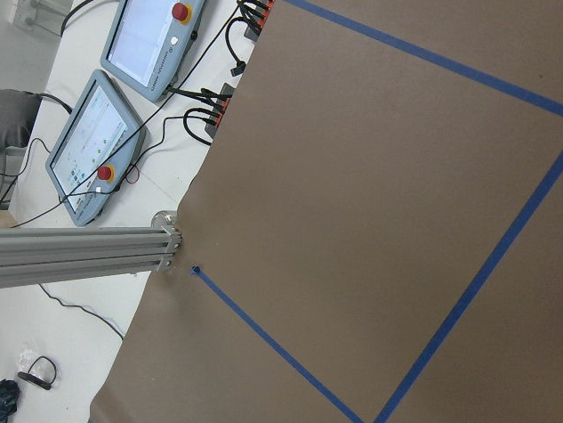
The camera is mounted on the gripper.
The spot at pixel 111,231 — depth?
[A] 32.6 cm [B] 19.4 cm [C] 54.8 cm [D] 92.2 cm
Answer: C
Estimate the camera's range to the spot at pixel 41,327.
[A] 165.2 cm [B] 255.7 cm [C] 106.7 cm [D] 68.9 cm
Answer: C
How far is the spot at pixel 279,33 from the spot at pixel 102,357?
[A] 78.3 cm [B] 149.3 cm
Answer: A
Work out how far the spot at pixel 73,33 is from the camera's viewpoint.
[A] 440.2 cm [B] 100.7 cm [C] 210.6 cm
Answer: B
What is the depth value of the spot at pixel 102,357?
[A] 92.1 cm [B] 264.3 cm [C] 54.4 cm [D] 156.0 cm
Answer: A
